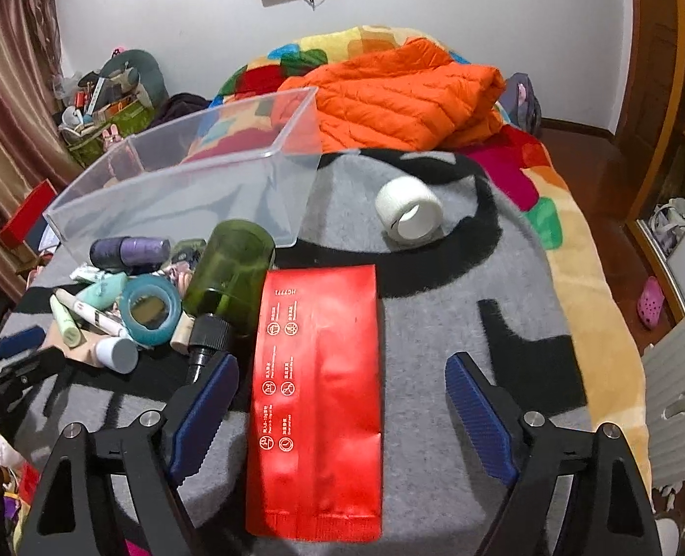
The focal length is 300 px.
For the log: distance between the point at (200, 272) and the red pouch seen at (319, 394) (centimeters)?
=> 8.6 centimeters
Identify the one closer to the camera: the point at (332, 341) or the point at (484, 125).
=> the point at (332, 341)
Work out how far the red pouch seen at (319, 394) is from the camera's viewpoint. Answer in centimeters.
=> 11.8 centimeters
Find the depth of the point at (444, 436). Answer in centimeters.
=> 11.1 centimeters
